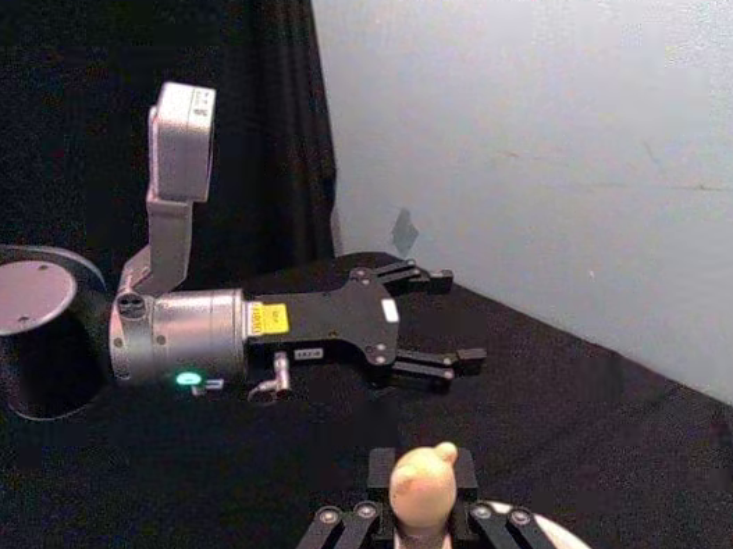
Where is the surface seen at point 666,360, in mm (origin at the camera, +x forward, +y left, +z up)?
(498, -284, -81)

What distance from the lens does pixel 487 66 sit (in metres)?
0.61

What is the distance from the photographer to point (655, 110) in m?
0.46

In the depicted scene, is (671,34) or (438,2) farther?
(438,2)

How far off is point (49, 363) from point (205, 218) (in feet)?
2.23

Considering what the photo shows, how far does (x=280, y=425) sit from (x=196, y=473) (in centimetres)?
7.9

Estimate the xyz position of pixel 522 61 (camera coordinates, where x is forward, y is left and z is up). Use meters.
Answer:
(0.566, -0.162, 0.221)

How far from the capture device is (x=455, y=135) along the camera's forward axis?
0.68 metres

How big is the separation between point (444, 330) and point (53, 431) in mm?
392

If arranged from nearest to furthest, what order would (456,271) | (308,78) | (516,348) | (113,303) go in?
(113,303)
(516,348)
(456,271)
(308,78)

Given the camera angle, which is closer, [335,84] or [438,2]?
[438,2]

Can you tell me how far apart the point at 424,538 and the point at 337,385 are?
0.40 metres

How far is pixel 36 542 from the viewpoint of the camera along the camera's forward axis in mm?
357

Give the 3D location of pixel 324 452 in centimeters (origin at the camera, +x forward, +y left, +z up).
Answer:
(43.4, 3.3, -14.2)

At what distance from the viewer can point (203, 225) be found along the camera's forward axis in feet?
3.13

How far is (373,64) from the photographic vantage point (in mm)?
792

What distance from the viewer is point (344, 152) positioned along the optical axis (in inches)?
36.57

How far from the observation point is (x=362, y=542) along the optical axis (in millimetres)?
121

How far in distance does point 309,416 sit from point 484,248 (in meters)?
0.33

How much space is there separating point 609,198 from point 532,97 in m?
0.14

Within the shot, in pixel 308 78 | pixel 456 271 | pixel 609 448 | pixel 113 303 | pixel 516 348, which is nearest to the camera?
pixel 113 303

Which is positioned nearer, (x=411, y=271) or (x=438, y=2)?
(x=411, y=271)

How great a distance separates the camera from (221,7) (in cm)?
87.4
